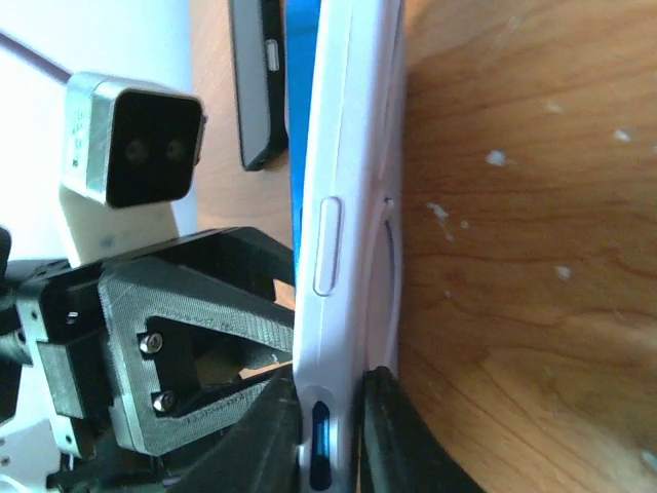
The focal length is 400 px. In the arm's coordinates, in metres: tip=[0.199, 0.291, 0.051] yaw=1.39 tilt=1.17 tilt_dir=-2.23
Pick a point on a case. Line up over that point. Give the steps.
Case: at (354, 154)
Where the gripper would land: (475, 354)
Offset right in the picture ≈ 0.023 m (as if seen from straight overhead; perspective puts the point's pixel left of the landing spot)
Offset up in the picture ≈ 0.049 m
Picture right, in the arm's axes = (cos(yaw), sin(yaw)) = (cos(1.39), sin(1.39)) = (0.180, 0.984)
Picture up, in the arm's axes = (-sin(yaw), cos(yaw)) = (-0.984, 0.180)
Move = offset right × picture right + offset up × picture up = 0.023 × (0.180, 0.984) + 0.049 × (-0.984, 0.180) = (-0.044, 0.031) m
Target = tip + move = (0.199, 0.291) + (-0.044, 0.031) = (0.155, 0.322) m
Distance to move = √((-0.044)² + 0.031²) = 0.054 m
Lined up to begin with (within 0.02 m)? 0.054 ≥ 0.02, so no
